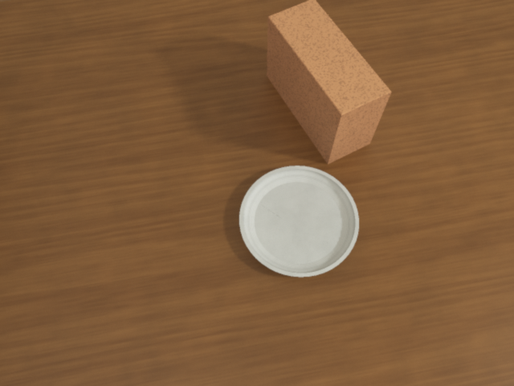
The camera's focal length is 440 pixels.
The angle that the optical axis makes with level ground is 64 degrees.
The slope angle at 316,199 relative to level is 0 degrees.
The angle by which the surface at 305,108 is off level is 90 degrees.
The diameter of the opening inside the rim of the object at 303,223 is 131 millimeters.
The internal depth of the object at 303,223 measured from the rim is 10 millimeters.
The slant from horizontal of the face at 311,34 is 0 degrees.
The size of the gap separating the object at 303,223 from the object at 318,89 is 19 millimeters.
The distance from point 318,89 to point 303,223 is 155 millimeters.
